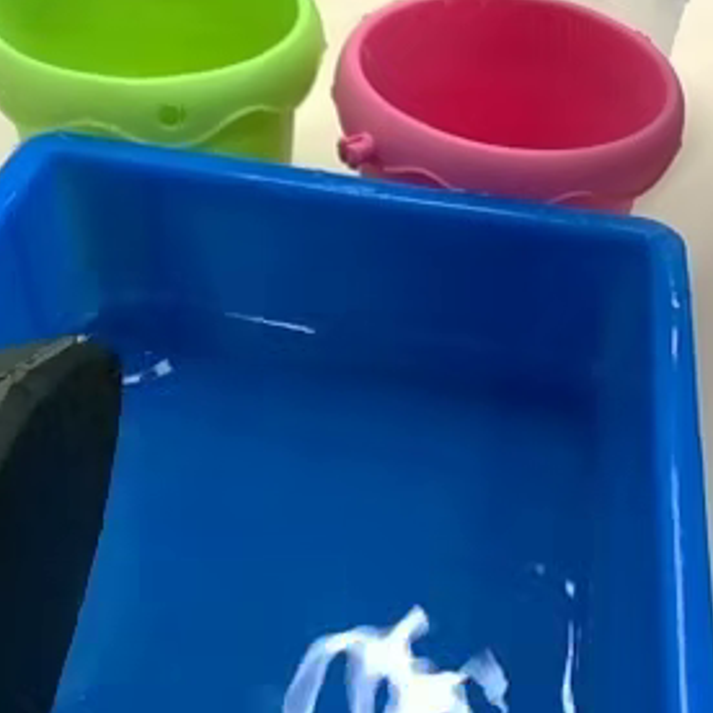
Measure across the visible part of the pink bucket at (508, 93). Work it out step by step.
Physical size ≈ 10.0 cm
Endpoints: (336, 69), (679, 117)
Size in the image = √((679 − 336)² + (117 − 69)²) = 346 px
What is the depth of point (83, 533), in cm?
8.6
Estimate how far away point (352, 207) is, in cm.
27.3
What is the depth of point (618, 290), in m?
0.270
